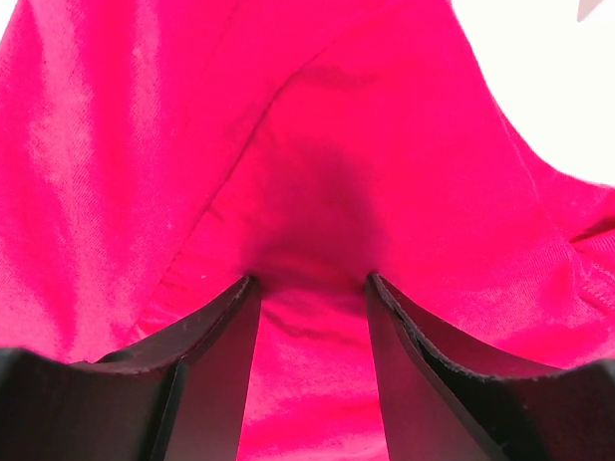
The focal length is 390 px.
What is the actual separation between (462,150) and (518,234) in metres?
0.038

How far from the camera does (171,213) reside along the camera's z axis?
131 mm

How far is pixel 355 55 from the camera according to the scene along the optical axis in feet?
0.374

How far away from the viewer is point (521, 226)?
0.137 m

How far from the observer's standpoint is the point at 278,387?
0.165m

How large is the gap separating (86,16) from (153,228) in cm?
6.3

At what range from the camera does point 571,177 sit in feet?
0.437

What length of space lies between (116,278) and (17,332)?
0.049m

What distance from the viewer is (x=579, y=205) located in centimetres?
13.7

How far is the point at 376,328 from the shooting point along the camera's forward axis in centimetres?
12.4

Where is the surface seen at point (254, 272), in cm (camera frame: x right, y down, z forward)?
(-1.9, 1.5, 14.4)

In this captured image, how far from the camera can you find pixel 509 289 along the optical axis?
0.481 ft

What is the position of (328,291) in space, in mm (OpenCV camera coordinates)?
(8, 23, 149)

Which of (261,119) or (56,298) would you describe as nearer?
(261,119)

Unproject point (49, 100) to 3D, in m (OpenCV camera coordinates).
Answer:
(-0.076, -0.038, 0.115)

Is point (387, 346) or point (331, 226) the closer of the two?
point (387, 346)

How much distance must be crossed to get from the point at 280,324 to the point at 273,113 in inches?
3.16

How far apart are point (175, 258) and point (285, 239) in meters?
0.040

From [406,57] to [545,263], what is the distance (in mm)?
90

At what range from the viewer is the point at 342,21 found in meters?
0.109
